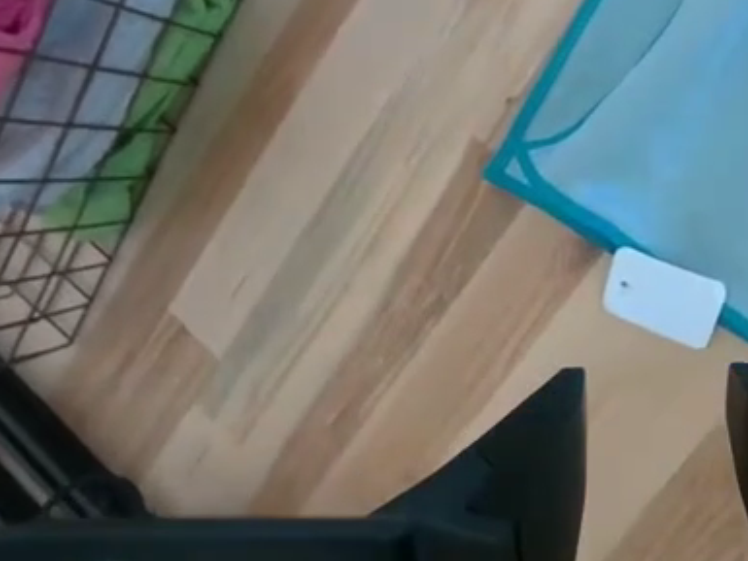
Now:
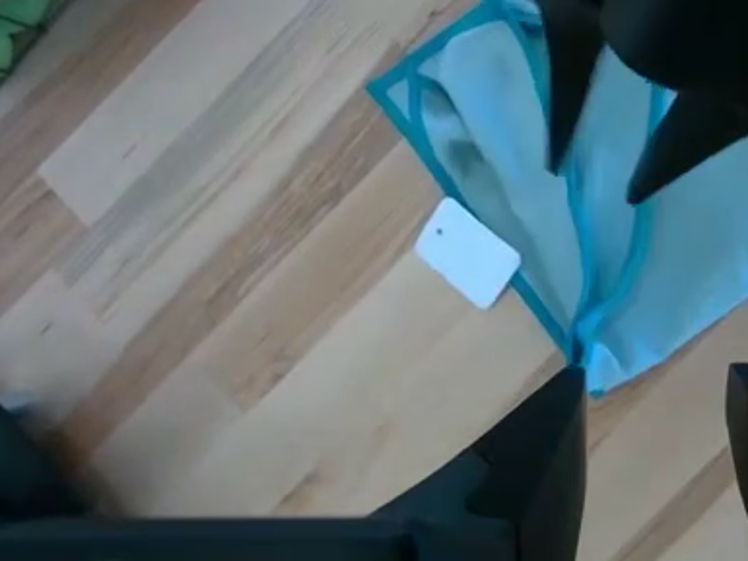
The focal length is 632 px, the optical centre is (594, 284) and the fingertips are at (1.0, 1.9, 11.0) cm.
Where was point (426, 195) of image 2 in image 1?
[543, 279]
